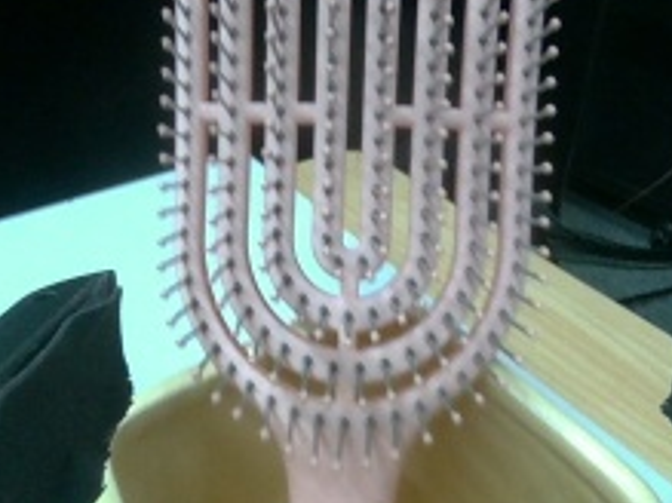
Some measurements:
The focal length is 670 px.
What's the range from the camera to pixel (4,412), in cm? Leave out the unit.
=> 6.3
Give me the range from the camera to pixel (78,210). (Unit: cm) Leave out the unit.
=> 40.9
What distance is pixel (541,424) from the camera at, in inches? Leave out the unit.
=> 4.8
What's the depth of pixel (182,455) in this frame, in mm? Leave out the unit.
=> 135
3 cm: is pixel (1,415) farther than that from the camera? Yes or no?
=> yes
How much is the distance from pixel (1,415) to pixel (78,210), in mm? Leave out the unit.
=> 372
